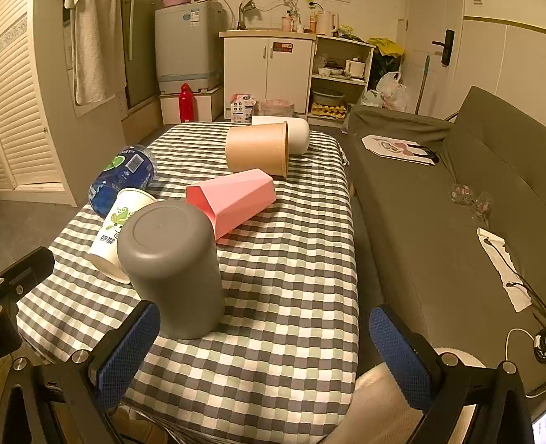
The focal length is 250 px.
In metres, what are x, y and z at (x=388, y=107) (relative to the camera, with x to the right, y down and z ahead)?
(0.944, -0.939, 1.749)

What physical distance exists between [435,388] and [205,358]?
174 millimetres

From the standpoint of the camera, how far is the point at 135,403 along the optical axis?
0.450ft

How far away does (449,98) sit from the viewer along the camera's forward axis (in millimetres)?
1097

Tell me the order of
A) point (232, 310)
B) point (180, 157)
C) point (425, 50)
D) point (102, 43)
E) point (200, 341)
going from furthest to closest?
point (425, 50) > point (102, 43) > point (180, 157) > point (232, 310) > point (200, 341)

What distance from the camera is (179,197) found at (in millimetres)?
339

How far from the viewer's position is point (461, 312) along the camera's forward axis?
431 mm

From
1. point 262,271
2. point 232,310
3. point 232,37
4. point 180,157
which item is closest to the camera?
point 232,310

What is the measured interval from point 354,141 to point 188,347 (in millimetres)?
1095

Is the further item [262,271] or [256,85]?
[256,85]

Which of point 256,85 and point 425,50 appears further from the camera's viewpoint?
point 256,85

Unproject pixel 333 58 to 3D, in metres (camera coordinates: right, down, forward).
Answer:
(0.527, -1.403, 1.798)

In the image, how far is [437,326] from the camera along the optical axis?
0.416 meters

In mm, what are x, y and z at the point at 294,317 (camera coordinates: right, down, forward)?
(19, 85, 213)

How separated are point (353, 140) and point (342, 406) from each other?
111.2 centimetres

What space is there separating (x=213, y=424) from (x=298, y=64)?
210.0 centimetres

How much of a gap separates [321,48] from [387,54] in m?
0.559

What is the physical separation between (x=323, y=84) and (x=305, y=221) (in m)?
2.047

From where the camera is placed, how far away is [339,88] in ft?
6.396

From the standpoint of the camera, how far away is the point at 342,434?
12.8 cm

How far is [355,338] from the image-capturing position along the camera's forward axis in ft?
0.664

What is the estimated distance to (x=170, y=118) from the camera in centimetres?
192.9

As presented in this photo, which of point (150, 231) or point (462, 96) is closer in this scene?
point (150, 231)
